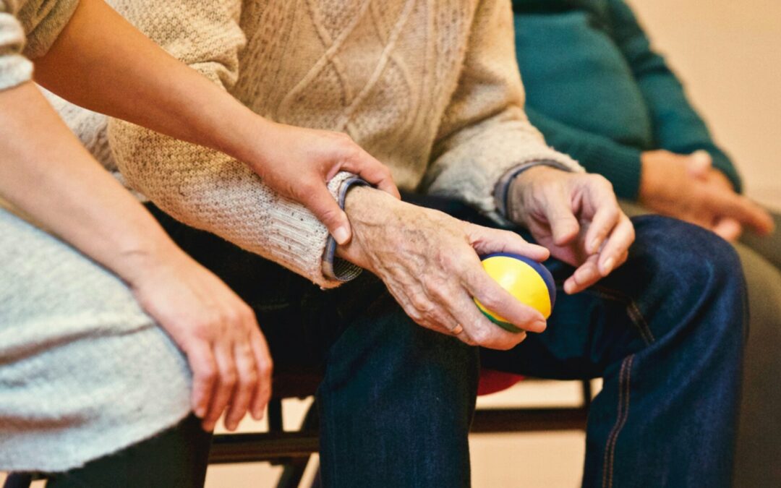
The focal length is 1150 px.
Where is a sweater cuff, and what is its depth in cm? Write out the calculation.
Location: (330, 252)
Opposite edges: (337, 280), (348, 178)
Size in the image = √((348 − 337)² + (280 − 178)²) = 103 px
Real size ≈ 9.0 cm
Depth = focal length × real size ÷ size in the image = 1150 × 9.0 ÷ 103 = 100.5 cm
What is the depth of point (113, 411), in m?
0.791
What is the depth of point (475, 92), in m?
1.260
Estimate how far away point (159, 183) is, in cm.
100.1
